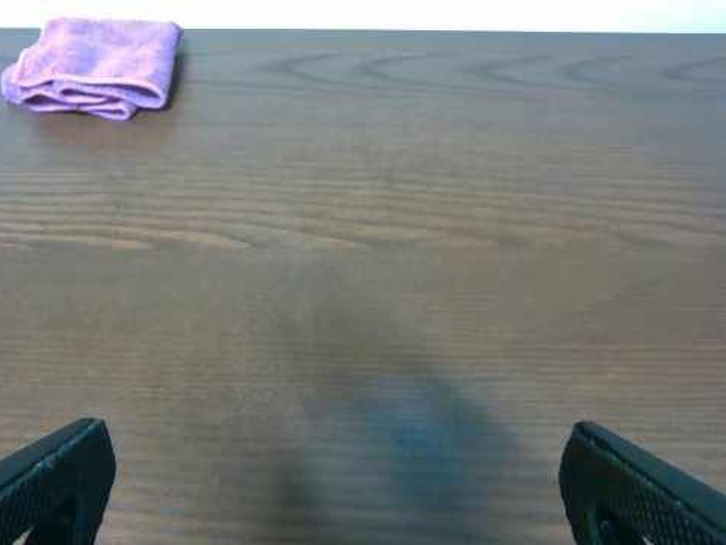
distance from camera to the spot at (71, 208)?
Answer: The camera is 32.3 centimeters from the spot at (71, 208).
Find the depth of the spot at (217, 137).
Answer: That's 39.1 centimeters.
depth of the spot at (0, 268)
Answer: That's 28.2 centimeters.
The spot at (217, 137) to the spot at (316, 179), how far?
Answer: 9.9 centimeters or so.
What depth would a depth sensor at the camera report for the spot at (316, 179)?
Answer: Around 35.9 centimeters.
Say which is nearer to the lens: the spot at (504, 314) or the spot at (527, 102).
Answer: It's the spot at (504, 314).
